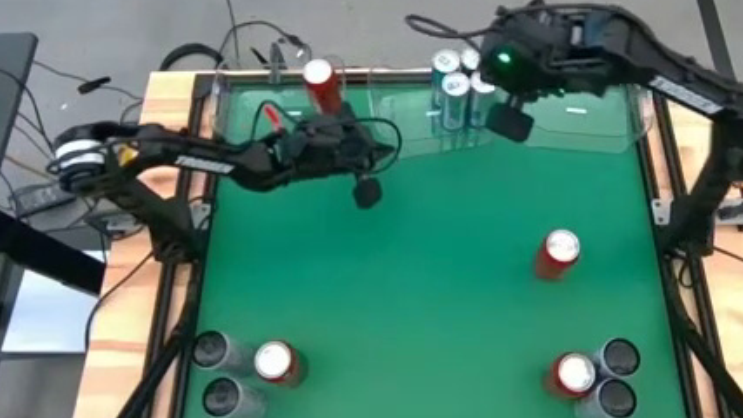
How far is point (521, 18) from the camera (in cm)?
60.2
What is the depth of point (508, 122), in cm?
74.0
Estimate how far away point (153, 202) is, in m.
0.839
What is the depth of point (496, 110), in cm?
74.1
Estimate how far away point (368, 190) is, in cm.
93.1
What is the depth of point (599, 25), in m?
0.584
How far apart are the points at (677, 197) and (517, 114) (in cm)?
36.6
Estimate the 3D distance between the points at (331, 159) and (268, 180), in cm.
11.3
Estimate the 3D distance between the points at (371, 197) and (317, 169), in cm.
10.0
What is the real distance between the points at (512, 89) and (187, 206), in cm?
58.3
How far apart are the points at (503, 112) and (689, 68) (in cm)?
22.9
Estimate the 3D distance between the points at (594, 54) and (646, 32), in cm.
6.9
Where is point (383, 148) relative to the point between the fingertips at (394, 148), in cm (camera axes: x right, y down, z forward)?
-1.8, 0.0, -1.8
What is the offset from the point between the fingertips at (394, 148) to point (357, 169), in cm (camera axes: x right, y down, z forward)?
-6.0, 3.7, -6.6
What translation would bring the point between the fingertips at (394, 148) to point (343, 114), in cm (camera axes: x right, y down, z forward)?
-8.5, -6.0, -5.8
